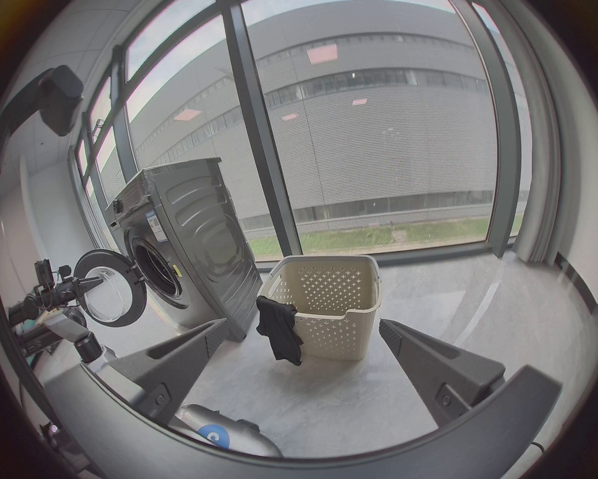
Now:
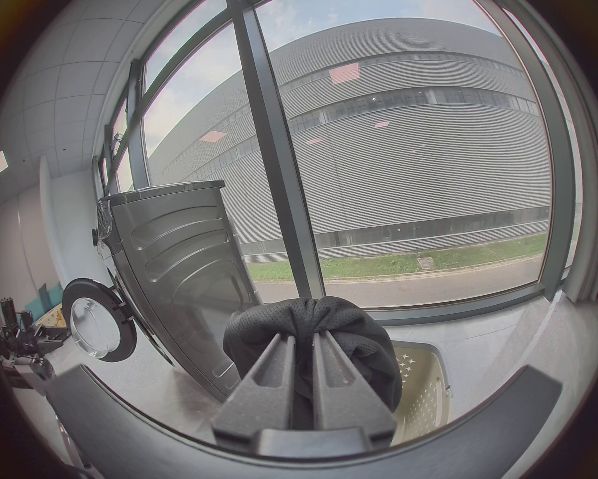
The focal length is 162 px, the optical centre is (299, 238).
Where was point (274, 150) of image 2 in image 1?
[258, 134]
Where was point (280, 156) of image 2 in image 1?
[262, 138]
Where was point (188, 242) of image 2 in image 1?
[201, 201]
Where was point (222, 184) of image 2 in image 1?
[219, 160]
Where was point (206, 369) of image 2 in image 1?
[216, 295]
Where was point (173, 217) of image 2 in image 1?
[190, 183]
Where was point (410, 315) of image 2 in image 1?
hidden
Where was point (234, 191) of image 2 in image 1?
[224, 166]
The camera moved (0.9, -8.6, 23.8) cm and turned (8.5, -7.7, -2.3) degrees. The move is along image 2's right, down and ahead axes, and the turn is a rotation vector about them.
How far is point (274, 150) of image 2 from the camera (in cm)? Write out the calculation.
Same point in image 1: (258, 134)
Lens distortion: too large to triangulate
Depth by eye ≈ 56.4 cm
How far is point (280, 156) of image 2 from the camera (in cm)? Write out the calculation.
Same point in image 1: (262, 138)
Lens distortion: too large to triangulate
Depth by eye ≈ 57.2 cm
